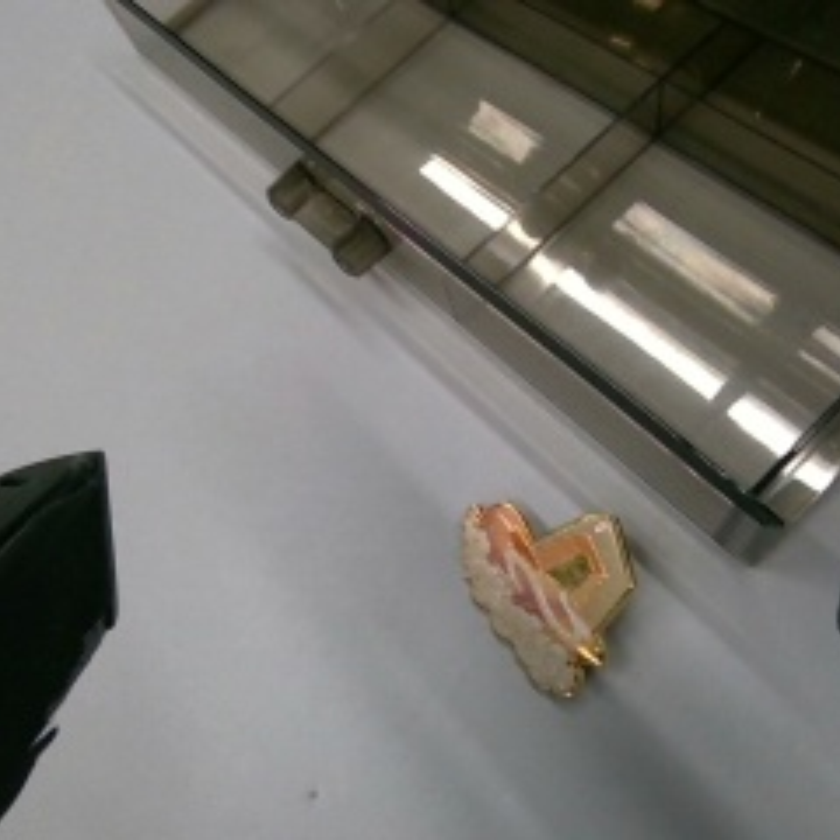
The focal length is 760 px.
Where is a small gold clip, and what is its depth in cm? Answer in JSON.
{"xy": [551, 582], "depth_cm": 13.9}
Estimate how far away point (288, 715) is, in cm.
14.8
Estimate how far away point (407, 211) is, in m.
0.189
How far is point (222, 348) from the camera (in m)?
0.186
